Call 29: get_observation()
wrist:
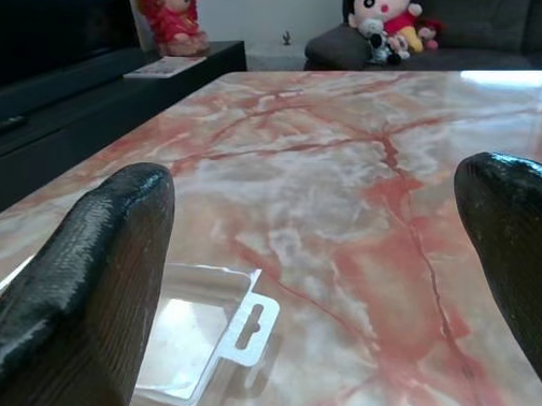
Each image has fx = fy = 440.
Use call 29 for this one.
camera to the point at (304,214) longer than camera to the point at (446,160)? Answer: no
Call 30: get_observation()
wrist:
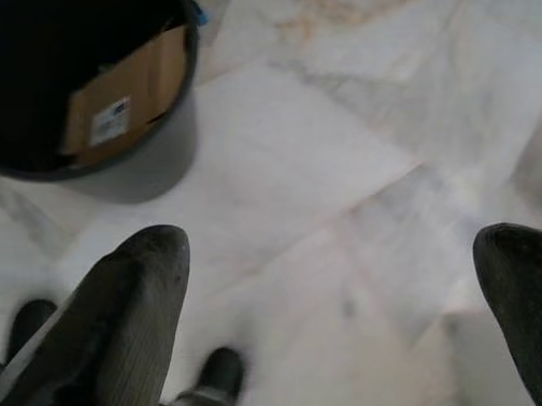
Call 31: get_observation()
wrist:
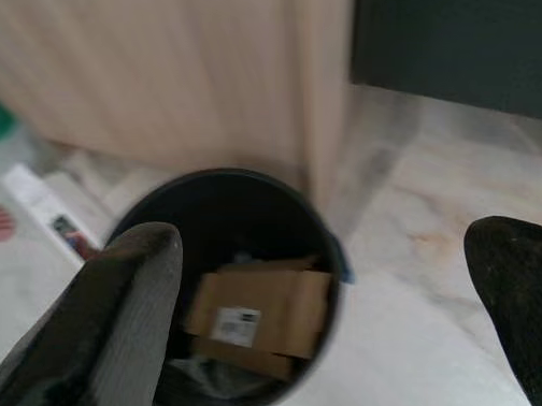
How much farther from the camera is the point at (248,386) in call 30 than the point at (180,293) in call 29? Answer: 14.8 in
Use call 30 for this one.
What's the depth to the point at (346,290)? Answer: about 27.9 in
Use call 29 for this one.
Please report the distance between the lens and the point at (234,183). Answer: about 17.3 in
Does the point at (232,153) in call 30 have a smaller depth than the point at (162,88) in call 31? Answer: no
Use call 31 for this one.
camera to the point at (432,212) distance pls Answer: about 31.1 in
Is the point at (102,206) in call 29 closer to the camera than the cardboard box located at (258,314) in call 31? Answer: yes
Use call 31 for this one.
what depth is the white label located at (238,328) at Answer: about 24.5 in
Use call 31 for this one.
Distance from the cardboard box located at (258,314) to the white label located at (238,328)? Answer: about 1.8 in
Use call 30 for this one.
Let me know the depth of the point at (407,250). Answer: about 28.5 in
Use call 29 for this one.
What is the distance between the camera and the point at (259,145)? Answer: about 20.3 in
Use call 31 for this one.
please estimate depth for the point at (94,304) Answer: about 2.5 in
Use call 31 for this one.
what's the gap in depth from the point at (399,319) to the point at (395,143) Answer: about 5.1 in
